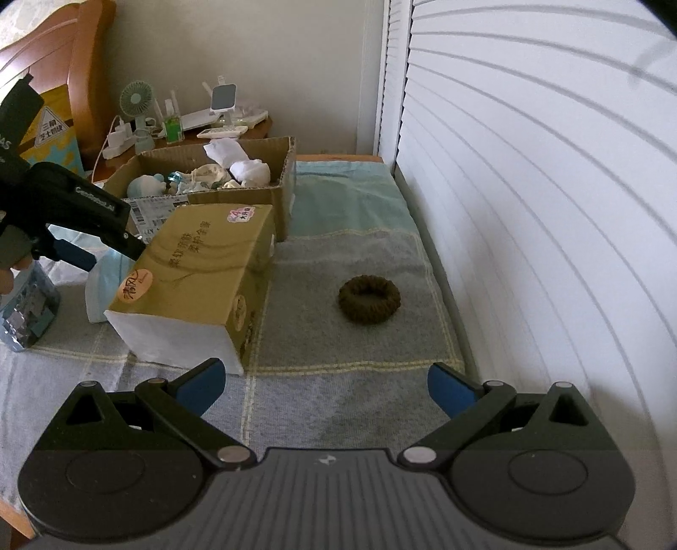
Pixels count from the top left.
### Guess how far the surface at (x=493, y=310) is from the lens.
20.3cm.

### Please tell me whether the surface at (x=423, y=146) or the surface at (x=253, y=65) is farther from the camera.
The surface at (x=253, y=65).

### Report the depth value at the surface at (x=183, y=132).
76.6cm.

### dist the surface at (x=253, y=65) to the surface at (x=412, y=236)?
82.7cm.

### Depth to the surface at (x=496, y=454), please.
5.2cm.

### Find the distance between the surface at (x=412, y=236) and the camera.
32.0cm.

